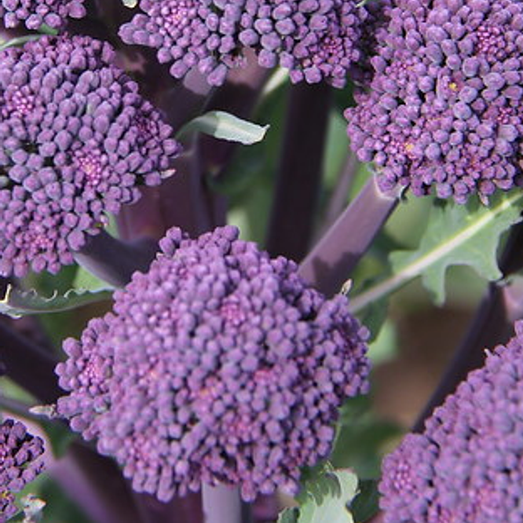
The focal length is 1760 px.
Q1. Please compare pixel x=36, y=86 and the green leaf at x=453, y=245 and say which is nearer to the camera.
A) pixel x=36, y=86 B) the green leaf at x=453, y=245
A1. A

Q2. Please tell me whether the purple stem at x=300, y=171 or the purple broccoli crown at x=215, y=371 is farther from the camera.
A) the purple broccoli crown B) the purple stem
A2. B

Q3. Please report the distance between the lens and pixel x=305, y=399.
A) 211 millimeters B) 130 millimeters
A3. A

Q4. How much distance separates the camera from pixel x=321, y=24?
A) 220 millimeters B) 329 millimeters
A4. A

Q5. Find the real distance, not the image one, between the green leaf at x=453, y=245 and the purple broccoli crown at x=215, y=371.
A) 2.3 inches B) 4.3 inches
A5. A

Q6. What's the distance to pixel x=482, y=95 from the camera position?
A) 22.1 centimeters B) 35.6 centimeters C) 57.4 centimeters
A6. A

